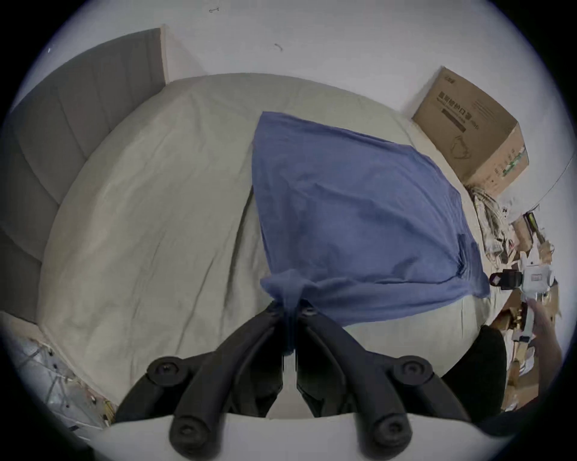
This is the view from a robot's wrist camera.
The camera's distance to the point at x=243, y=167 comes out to 266 mm.
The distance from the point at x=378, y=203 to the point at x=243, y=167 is 237 mm.
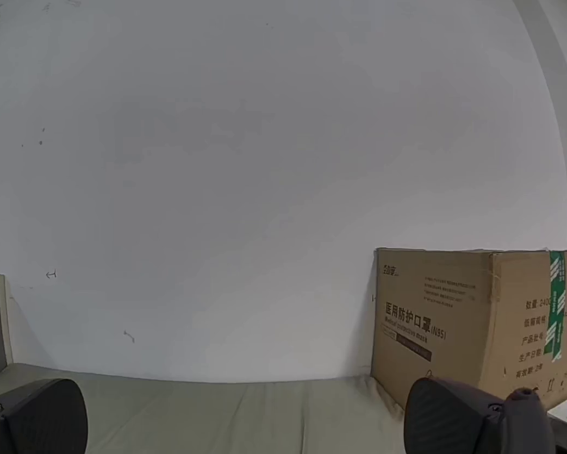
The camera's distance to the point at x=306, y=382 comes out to 1037 mm.
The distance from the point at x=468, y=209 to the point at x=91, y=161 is 1567 mm.
